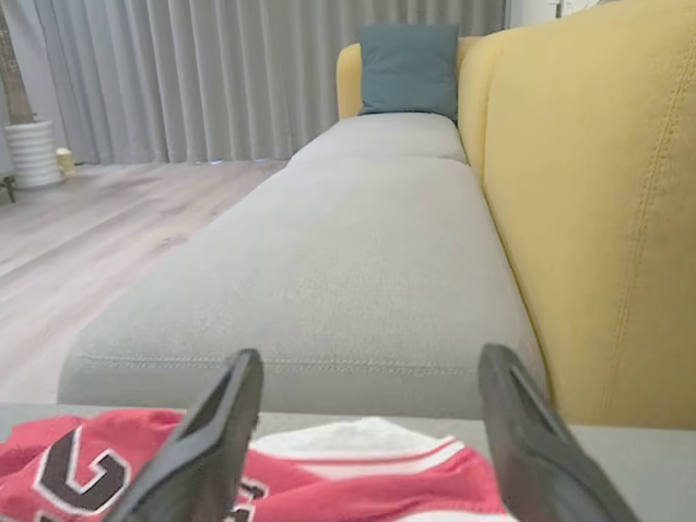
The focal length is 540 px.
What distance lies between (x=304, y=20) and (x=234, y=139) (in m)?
0.881

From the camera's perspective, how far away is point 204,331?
0.601 metres

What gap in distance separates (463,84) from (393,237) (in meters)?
1.603

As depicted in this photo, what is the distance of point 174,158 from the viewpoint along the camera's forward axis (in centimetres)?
389.5

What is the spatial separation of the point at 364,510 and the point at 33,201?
125.87 inches

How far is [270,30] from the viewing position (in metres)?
3.543

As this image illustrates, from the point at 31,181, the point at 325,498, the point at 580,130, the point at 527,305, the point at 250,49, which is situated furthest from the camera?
the point at 250,49

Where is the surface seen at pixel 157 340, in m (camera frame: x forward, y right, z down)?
(0.598, -0.212, 0.089)

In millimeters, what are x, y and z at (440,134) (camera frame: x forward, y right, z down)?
(1959, 330, -444)

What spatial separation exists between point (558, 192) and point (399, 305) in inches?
8.45

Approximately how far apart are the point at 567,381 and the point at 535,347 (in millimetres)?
58

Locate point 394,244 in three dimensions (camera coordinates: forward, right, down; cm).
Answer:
(79.1, 6.9, -2.4)

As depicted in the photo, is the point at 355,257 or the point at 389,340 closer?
the point at 389,340

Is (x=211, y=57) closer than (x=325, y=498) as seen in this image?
No

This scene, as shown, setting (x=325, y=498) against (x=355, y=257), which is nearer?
(x=325, y=498)

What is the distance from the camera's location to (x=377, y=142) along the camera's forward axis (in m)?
1.779

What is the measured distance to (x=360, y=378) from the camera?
1.773 feet

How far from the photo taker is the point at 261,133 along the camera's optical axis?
375.6 centimetres

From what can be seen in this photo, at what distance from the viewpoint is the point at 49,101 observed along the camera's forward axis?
3718mm

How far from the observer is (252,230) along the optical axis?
0.886m

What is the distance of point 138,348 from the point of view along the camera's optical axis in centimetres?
59.3

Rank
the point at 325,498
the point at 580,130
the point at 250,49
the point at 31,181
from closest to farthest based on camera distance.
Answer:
the point at 325,498
the point at 580,130
the point at 31,181
the point at 250,49

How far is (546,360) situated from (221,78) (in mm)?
3507
